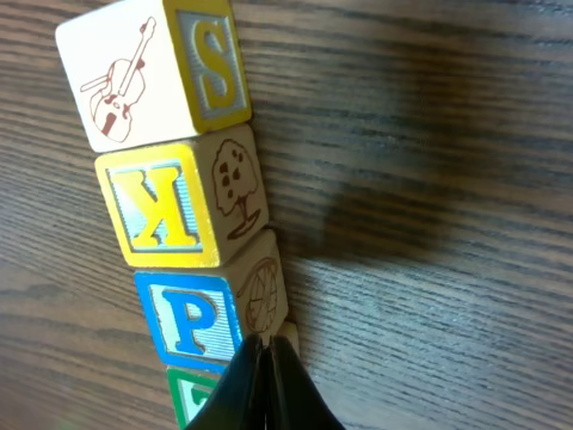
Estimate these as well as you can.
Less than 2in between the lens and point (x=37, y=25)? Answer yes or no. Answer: No
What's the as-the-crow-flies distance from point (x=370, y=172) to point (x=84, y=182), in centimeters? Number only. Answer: 10.2
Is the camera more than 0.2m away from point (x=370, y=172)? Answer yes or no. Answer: No
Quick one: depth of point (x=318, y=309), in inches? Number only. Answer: 4.8
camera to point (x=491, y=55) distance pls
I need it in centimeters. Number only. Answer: 8.3
